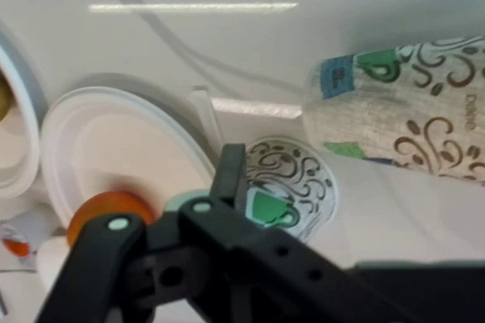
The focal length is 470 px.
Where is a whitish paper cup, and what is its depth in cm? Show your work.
Pixel: (418, 107)
Opposite edges: (408, 46), (431, 174)
Apparent span = √((431 − 408)² + (174 − 46)²) = 130 px
Physical span ≈ 7.2 cm
Distance from the camera = focal length × physical span / apparent span = 470 × 7.2 / 130 = 26.0 cm
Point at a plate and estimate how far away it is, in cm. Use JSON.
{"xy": [117, 145], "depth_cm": 45.1}
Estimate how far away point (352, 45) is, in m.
0.315
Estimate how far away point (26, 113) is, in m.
0.464
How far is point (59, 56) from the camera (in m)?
0.439
